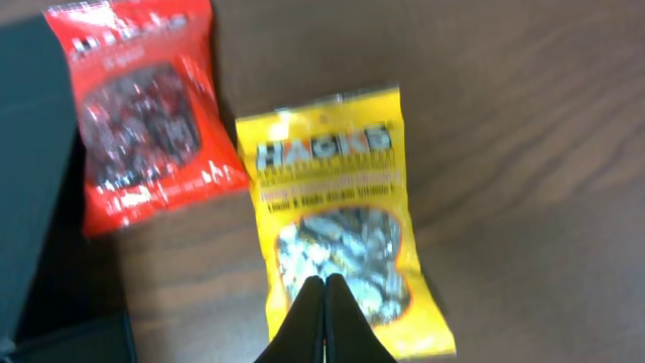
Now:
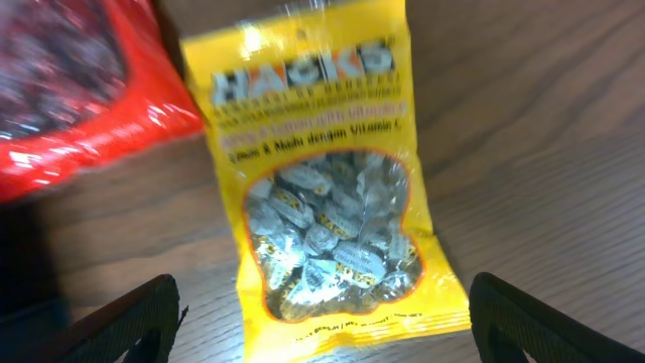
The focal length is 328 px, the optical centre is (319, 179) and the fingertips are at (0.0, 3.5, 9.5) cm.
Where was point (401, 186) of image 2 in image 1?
[395, 235]
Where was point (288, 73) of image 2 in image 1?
[313, 147]
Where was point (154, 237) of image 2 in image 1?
[203, 267]
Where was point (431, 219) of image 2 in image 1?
[419, 262]
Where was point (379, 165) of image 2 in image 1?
[378, 219]
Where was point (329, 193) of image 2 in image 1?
[340, 238]
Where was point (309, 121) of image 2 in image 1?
[328, 184]
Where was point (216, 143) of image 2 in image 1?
[257, 197]
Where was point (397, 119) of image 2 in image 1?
[392, 184]
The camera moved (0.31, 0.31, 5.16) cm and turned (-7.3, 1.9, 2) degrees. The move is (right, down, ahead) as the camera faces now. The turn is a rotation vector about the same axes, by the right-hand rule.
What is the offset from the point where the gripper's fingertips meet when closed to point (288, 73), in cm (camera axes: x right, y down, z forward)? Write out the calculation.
Same point in image 1: (313, 147)
Lens distortion: small
With the camera's turn undone = (313, 147) rotated by (7.3, -1.9, -2) degrees = (300, 104)
Shift in y = 104 − 73 = 31 px
Pixels from centre = 104 − 179 = -75 px
Depth = (focal length × move down − pixels from centre × move ahead) / shift = (328 × 0.31 − (-75) × 5.16) / 31 = (101.68 − (-387)) / 31 = 488.68 / 31 = 15.8 cm
Right of the camera = (x − centre x) × depth / focal length = (288 − 319) × 15.8 / 328 = -1.5 cm
Down from the camera = (y − centre y) × depth / focal length = (73 − 179) × 15.8 / 328 = -5.1 cm
From the fingertips = (right, down, depth) − fingertips = (-1.5, -5.1, 15.8) − (0.0, 3.5, 9.5) = (-1.5, -8.6, 6.3) cm
Would the fingertips close on that exact spot? no
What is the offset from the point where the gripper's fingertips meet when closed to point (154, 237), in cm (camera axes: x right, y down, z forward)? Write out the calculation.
Same point in image 1: (203, 267)
Lens distortion: small
With the camera's turn undone = (203, 267) rotated by (7.3, -1.9, -2) degrees = (196, 228)
Shift in x = 196 − 154 = 42 px
Pixels from centre = 196 − 319 = -123 px
Depth = (focal length × move right − pixels from centre × move ahead) / shift = (328 × 0.31 − (-123) × 5.16) / 42 = (101.68 − (-634.68)) / 42 = 736.36 / 42 = 17.5 cm
Right of the camera = (x − centre x) × depth / focal length = (154 − 319) × 17.5 / 328 = -8.8 cm
Down from the camera = (y − centre y) × depth / focal length = (237 − 179) × 17.5 / 328 = 3.1 cm
From the fingertips = (right, down, depth) − fingertips = (-8.8, 3.1, 17.5) − (0.0, 3.5, 9.5) = (-8.8, -0.4, 8.0) cm
Would the fingertips close on that exact spot? no
